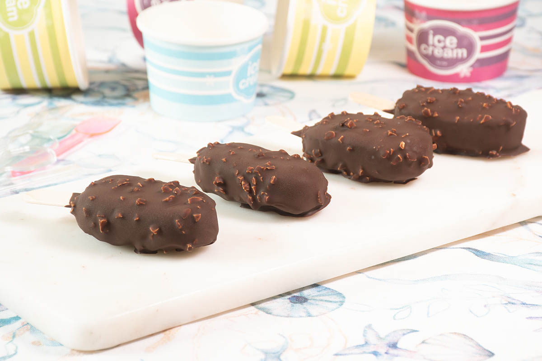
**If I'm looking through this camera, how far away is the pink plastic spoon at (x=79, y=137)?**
From where the picture was taken, the pink plastic spoon at (x=79, y=137) is about 25.2 in away.

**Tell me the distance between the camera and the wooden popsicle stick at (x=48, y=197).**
In this image, the depth of the wooden popsicle stick at (x=48, y=197) is roughly 20.1 in.

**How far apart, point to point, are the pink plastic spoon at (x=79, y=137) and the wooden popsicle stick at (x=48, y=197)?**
Measured point to point, the pink plastic spoon at (x=79, y=137) and the wooden popsicle stick at (x=48, y=197) are 5.3 in apart.

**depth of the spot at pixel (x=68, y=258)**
The depth of the spot at pixel (x=68, y=258) is 18.6 in.

